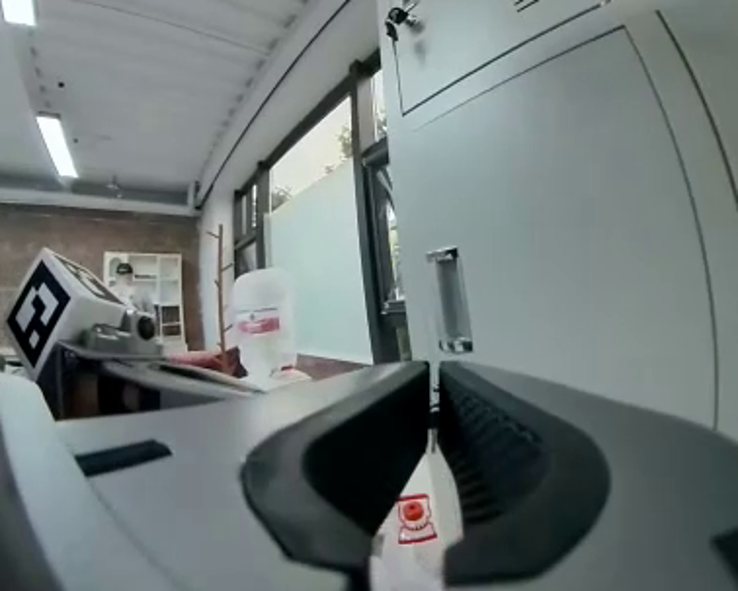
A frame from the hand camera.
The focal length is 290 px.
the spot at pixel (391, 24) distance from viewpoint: 27.5 cm
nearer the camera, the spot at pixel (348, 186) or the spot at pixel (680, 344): The spot at pixel (680, 344)
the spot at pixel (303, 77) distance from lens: 170.2 cm
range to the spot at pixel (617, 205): 15.7 cm
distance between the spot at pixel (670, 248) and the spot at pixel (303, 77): 225.2 cm
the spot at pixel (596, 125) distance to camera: 15.4 cm
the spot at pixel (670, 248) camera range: 13.4 cm
